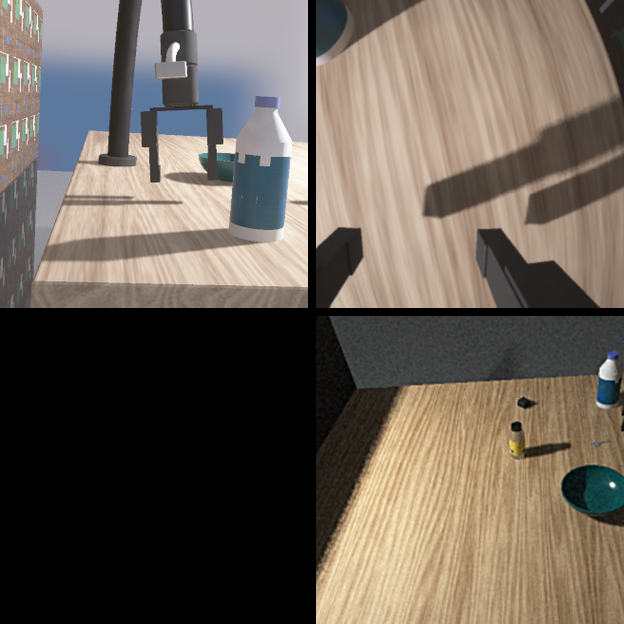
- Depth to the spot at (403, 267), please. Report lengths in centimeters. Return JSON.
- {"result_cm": 18.6}
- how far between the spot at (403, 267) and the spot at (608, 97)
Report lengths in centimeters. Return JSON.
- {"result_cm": 22.4}
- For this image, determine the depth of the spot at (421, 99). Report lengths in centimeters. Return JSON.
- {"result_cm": 19.0}
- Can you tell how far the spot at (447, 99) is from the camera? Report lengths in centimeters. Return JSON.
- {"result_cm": 19.1}
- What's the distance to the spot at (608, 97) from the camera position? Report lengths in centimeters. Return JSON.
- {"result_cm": 19.6}
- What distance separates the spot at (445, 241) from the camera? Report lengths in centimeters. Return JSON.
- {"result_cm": 18.8}
